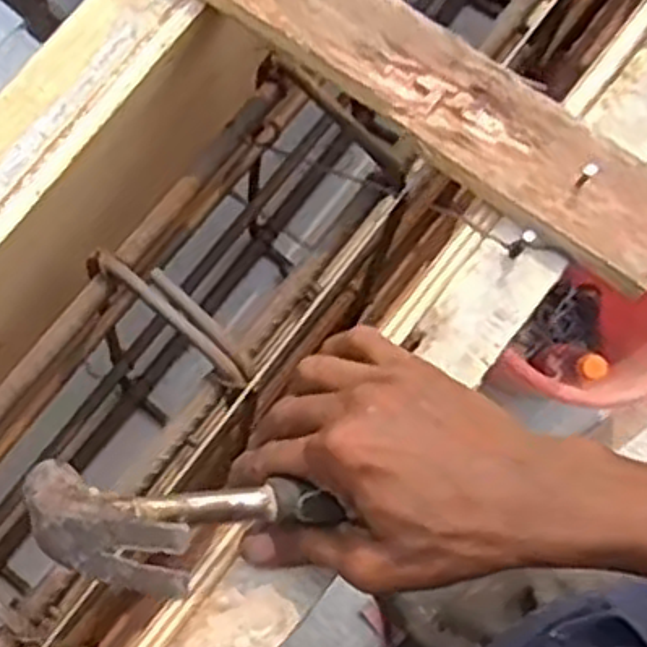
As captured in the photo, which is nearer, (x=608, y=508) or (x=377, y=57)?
(x=608, y=508)

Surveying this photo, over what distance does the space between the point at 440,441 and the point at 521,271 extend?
0.118 meters

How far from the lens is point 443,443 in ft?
1.251

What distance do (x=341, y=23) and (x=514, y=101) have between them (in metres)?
0.088

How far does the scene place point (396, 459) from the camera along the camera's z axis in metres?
0.373

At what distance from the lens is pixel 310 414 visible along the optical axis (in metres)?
0.403

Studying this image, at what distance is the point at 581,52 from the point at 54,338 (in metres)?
0.567

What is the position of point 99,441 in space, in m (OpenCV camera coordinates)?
(-0.163, 0.086, 0.689)

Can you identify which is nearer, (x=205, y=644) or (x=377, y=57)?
(x=205, y=644)

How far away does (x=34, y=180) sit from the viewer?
1.472 feet

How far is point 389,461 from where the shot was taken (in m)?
0.373

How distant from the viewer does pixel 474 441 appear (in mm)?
384

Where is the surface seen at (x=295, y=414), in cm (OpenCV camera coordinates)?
(-1.2, 3.8, 41.0)

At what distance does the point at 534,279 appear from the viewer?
1.530 feet

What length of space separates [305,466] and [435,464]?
0.162ft

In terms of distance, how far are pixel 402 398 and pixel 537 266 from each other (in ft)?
0.377

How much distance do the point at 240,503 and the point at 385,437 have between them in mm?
62

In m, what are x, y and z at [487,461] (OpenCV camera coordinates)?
(0.060, 0.053, 0.379)

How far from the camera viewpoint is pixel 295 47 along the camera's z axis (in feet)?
1.575

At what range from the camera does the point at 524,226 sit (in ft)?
1.548
